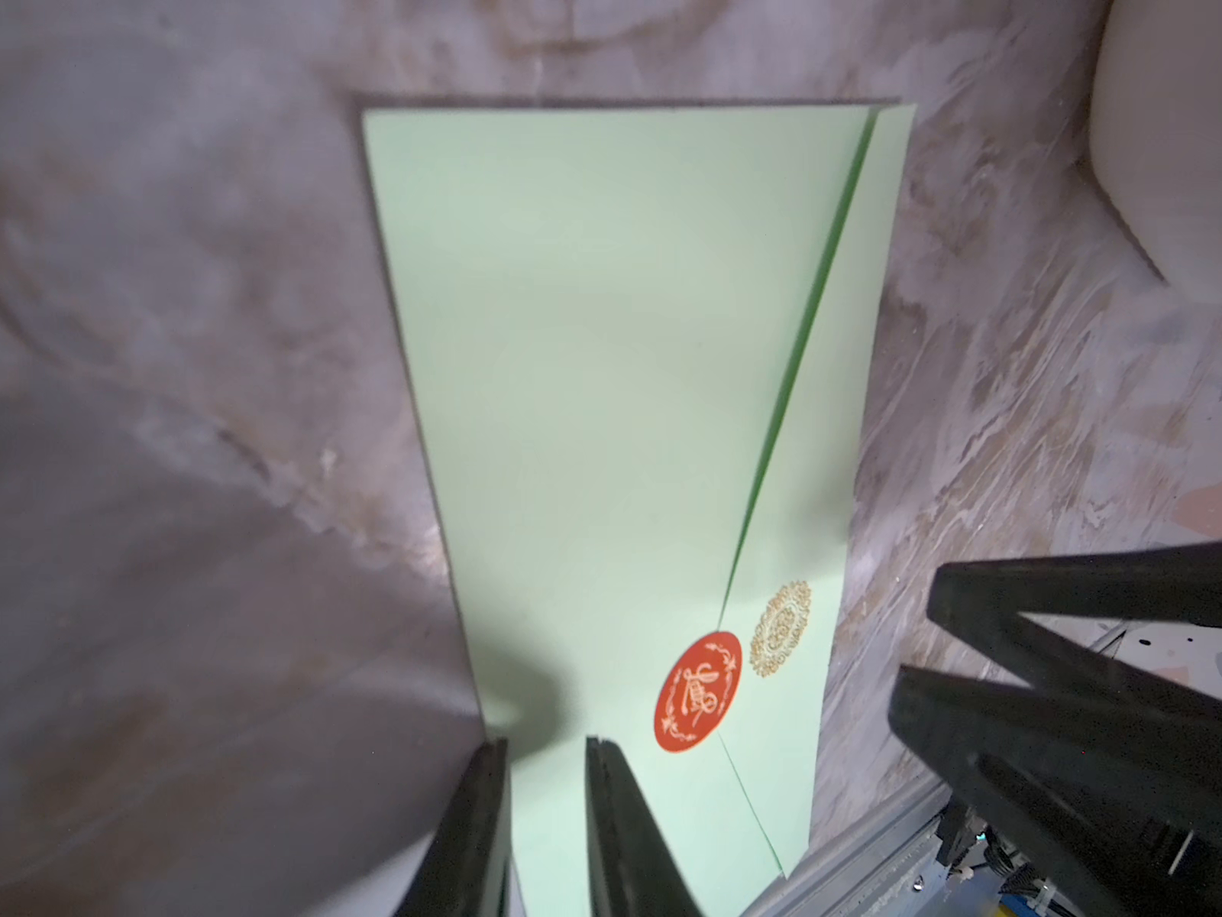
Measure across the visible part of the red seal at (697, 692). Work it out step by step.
Actual span ≈ 3.0 cm
Endpoints: (664, 748), (733, 634)
Span in the image = √((733 - 664)² + (748 - 634)²) = 133 px
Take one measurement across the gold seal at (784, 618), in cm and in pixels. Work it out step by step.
Actual span ≈ 2.6 cm
Endpoints: (757, 674), (803, 581)
Span in the image = √((803 - 757)² + (674 - 581)²) = 104 px
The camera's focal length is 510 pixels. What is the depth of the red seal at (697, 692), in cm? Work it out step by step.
Distance from the camera = focal length × actual span / span in the image = 510 × 3.0 / 133 = 11.5 cm
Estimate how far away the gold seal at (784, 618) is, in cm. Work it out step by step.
Distance from the camera = focal length × actual span / span in the image = 510 × 2.6 / 104 = 12.8 cm
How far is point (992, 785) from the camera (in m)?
0.088
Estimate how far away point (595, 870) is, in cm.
8.3
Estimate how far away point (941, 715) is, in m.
0.093
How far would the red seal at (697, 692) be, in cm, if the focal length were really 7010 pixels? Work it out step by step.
Distance from the camera = focal length × actual span / span in the image = 7010 × 3.0 / 133 = 158.1 cm
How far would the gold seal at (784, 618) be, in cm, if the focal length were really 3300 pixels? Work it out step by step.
Distance from the camera = focal length × actual span / span in the image = 3300 × 2.6 / 104 = 82.5 cm
